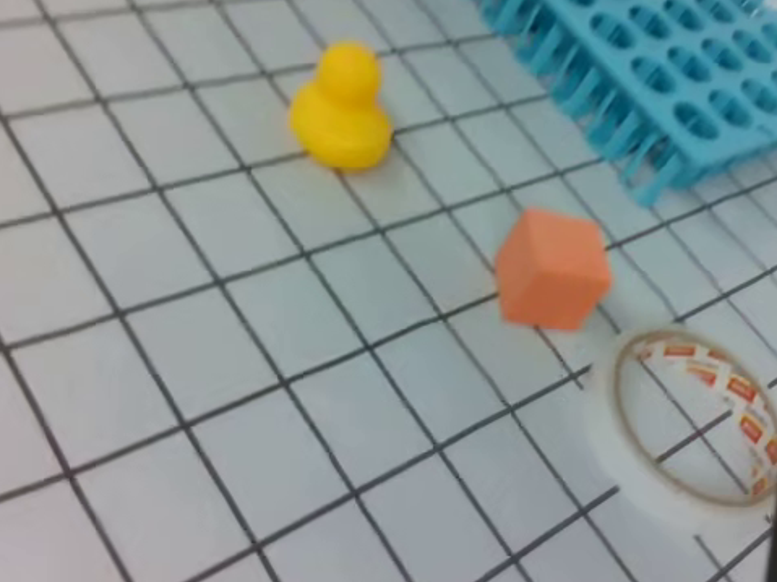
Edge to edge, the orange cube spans 2.5 inches.
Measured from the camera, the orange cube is 16.3 inches away.
